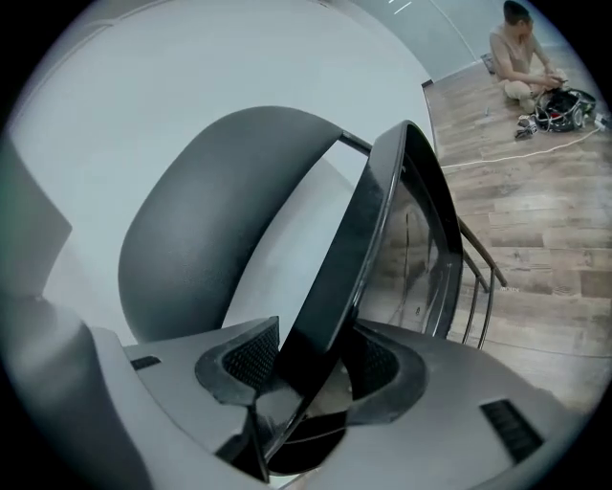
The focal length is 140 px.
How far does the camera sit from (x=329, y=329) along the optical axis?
0.279ft

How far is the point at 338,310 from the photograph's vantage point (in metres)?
0.088

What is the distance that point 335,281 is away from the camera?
0.099 m

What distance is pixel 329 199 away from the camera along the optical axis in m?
0.259

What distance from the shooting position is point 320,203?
25.5 cm

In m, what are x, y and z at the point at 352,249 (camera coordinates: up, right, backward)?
(-0.002, 0.032, -0.102)

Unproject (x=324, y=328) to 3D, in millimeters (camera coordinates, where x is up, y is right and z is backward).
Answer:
(-54, 11, -88)

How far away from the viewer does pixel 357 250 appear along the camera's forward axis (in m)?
0.099

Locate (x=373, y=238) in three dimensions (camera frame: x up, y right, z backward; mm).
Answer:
(6, 45, -94)

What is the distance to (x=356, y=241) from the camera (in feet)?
0.335

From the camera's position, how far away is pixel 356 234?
104mm

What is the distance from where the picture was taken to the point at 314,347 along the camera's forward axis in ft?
0.279
